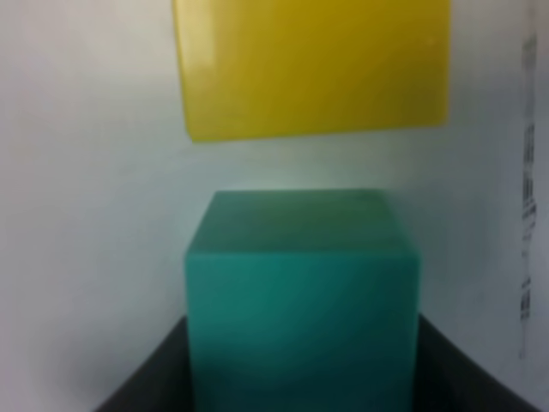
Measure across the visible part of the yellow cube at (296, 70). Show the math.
Physical size ≈ 5.9 cm
Edge pixels: (179, 70), (448, 70)
Apparent size = 448 − 179 = 269 px
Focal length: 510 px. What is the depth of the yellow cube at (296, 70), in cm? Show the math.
Distance from the camera = focal length × physical size ÷ apparent size = 510 × 5.9 ÷ 269 = 11.2 cm
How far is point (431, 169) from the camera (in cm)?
12.5
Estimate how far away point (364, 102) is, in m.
0.115
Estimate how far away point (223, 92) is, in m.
0.114
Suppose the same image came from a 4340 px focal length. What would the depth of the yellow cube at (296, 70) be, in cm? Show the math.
Distance from the camera = focal length × physical size ÷ apparent size = 4340 × 5.9 ÷ 269 = 95.2 cm
